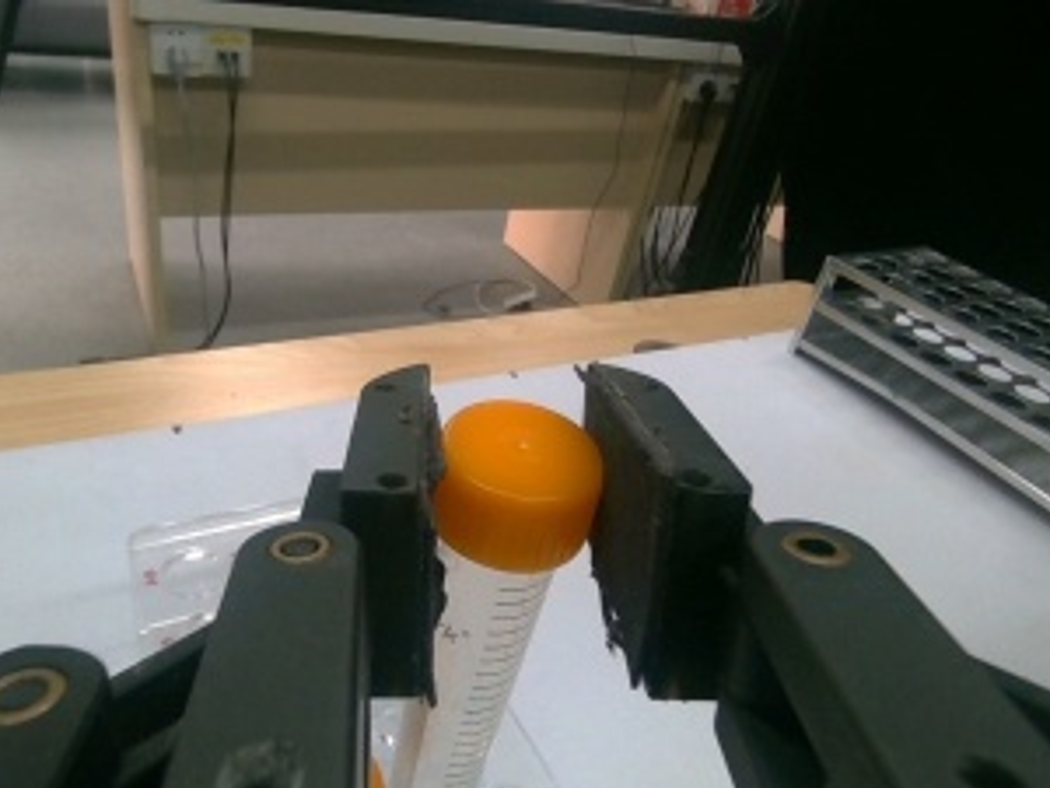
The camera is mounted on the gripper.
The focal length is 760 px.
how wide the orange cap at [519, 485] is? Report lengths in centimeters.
2.0 centimeters
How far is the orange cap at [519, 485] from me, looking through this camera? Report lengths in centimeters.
9.5 centimeters
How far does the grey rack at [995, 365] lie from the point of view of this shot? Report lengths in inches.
17.6 inches
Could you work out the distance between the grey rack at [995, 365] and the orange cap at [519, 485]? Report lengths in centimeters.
47.9 centimeters
